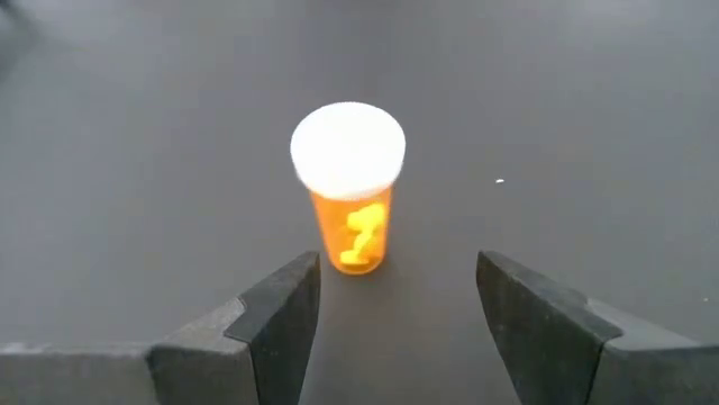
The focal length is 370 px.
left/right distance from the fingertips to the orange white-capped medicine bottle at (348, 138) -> 1.4 cm to the left
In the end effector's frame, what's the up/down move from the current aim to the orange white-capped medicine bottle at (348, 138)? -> 4.0 cm up
